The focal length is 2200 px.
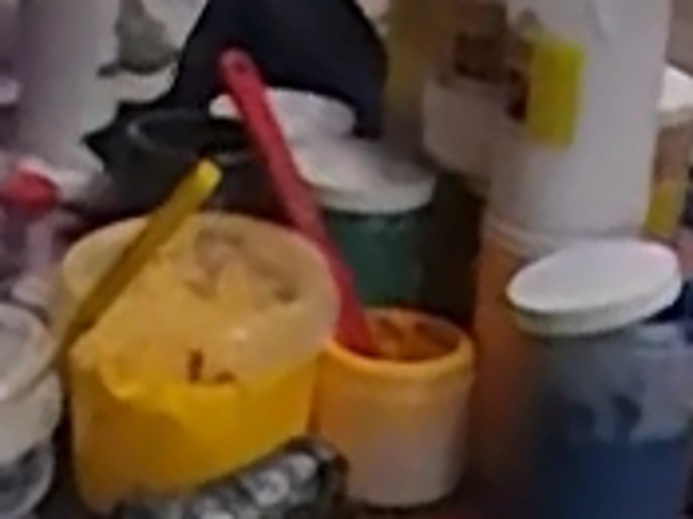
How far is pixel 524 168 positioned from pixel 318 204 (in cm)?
13.9

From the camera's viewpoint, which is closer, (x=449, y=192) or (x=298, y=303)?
(x=298, y=303)

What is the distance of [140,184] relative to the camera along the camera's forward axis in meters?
1.47

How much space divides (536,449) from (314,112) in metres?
0.32

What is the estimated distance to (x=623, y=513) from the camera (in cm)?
125.6

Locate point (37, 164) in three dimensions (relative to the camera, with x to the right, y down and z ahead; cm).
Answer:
(-23.8, -7.4, 171.4)

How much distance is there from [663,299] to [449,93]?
9.62 inches

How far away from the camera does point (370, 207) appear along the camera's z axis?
1322 mm

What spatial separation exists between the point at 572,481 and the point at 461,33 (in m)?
0.28

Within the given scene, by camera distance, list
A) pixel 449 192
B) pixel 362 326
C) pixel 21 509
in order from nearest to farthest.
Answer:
pixel 21 509
pixel 362 326
pixel 449 192

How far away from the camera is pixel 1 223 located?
5.503 ft

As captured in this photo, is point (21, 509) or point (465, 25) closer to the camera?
point (21, 509)

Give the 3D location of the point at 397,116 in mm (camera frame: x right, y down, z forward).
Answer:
(34, -95, 1460)

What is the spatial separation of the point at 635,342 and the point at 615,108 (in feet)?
0.44

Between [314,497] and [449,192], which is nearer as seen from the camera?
[314,497]

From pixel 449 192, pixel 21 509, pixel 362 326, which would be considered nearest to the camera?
pixel 21 509

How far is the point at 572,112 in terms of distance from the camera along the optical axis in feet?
4.03

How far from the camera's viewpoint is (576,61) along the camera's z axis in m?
1.19

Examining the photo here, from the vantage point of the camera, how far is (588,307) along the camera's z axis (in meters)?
1.19

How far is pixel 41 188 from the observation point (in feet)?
5.58

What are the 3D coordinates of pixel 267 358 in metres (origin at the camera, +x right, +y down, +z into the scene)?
(-0.045, 0.057, 1.274)

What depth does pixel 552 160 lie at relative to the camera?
4.159 feet

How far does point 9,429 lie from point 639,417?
13.42 inches
